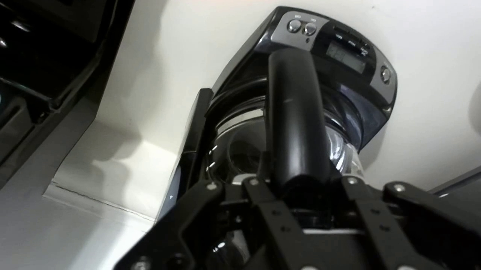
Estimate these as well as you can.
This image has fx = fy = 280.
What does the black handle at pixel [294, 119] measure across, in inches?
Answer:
Roughly 1.2 inches.
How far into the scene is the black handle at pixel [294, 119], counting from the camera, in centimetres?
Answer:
Close to 14.3 centimetres.
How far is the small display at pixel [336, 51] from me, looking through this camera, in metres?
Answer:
Maybe 0.232 metres.
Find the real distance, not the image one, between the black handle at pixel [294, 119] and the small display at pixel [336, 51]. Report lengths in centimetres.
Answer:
12.0 centimetres
